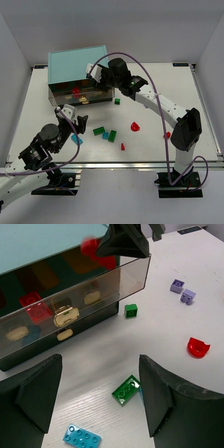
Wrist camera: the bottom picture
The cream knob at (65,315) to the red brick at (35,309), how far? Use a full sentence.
The cream knob at (65,315) and the red brick at (35,309) are 4.3 centimeters apart.
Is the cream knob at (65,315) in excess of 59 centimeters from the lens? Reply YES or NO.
NO
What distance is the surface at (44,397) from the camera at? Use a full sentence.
The scene depth at the surface at (44,397) is 10.6 centimeters.
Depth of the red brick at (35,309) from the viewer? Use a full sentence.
The camera sees the red brick at (35,309) at a depth of 23.9 centimeters.
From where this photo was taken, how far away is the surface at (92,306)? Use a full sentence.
The surface at (92,306) lies at roughly 30.4 centimeters from the camera.
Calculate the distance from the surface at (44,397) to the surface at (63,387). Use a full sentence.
The surface at (63,387) lies at a distance from the surface at (44,397) of about 31.7 centimeters.
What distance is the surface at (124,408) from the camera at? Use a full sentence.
The camera is separated from the surface at (124,408) by 38.0 centimeters.
